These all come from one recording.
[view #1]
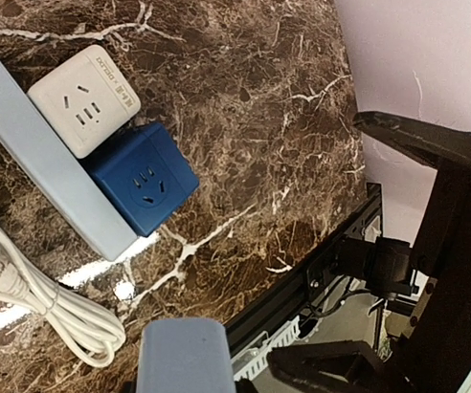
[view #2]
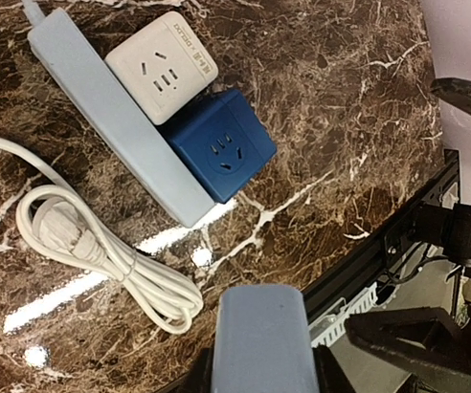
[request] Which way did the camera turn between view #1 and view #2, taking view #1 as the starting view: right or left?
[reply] Left
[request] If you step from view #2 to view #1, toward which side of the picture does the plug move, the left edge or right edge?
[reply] Left edge
